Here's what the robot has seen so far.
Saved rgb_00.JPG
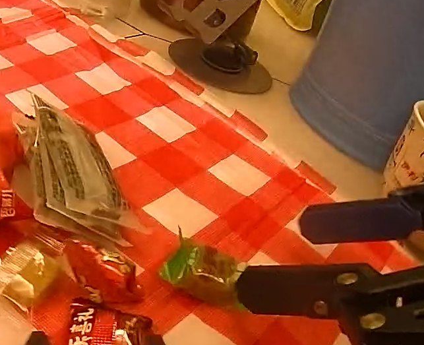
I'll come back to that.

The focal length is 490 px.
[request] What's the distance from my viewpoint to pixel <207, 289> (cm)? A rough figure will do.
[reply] Roughly 20 cm.
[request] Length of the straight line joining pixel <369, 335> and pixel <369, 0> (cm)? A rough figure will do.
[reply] Just about 26 cm.
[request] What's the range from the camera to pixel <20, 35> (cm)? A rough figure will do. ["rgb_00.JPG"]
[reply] I'd say 33 cm.
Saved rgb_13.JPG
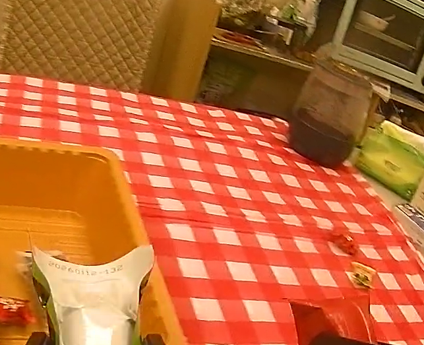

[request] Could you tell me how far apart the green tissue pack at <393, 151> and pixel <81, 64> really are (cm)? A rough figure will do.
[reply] Looks like 89 cm.
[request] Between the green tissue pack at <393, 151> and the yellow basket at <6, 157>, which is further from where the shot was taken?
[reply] Probably the green tissue pack.
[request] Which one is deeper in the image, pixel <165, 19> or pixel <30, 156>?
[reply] Pixel <165, 19> is the farther one.
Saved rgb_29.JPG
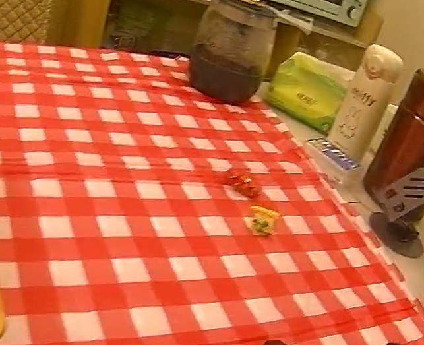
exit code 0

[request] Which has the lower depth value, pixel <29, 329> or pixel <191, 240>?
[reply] The nearer one is pixel <29, 329>.
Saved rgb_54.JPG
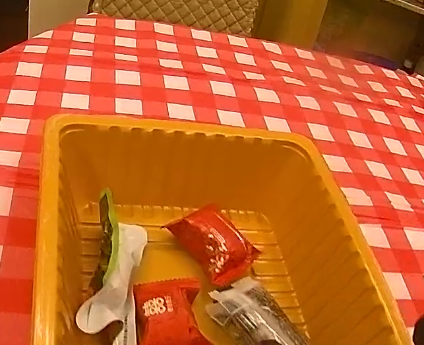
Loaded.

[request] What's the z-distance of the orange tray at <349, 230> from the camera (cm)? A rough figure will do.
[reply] It's roughly 33 cm from the lens.
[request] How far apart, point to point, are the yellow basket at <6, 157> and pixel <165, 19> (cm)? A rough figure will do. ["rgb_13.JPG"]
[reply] Best guess: 124 cm.
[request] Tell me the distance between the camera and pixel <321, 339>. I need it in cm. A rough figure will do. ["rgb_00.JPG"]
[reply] About 21 cm.
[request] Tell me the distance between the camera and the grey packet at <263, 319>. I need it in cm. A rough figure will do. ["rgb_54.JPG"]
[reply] Its depth is about 30 cm.
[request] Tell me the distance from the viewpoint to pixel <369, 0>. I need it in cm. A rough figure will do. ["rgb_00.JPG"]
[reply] Maybe 32 cm.
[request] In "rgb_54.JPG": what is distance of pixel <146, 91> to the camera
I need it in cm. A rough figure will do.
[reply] Roughly 53 cm.
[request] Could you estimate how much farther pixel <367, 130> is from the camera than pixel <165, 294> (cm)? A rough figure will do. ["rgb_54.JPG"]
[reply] 30 cm.
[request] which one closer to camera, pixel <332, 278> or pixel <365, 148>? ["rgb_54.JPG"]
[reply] Pixel <332, 278> is in front.
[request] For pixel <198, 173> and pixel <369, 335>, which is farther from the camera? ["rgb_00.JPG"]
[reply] Looks like pixel <198, 173>.
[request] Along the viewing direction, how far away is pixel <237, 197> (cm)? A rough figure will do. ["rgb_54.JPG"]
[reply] About 40 cm from the camera.
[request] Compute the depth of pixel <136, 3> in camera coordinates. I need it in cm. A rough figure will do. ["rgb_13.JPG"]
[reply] It's 134 cm away.
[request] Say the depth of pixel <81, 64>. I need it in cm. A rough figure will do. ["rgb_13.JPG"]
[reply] Somewhere near 135 cm.
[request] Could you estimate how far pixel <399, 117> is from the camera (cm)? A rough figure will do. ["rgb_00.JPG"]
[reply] It's 33 cm away.
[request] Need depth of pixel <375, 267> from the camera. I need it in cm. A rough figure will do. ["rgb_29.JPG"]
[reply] It's about 55 cm away.
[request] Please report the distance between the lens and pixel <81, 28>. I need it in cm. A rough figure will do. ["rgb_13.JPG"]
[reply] 131 cm from the camera.
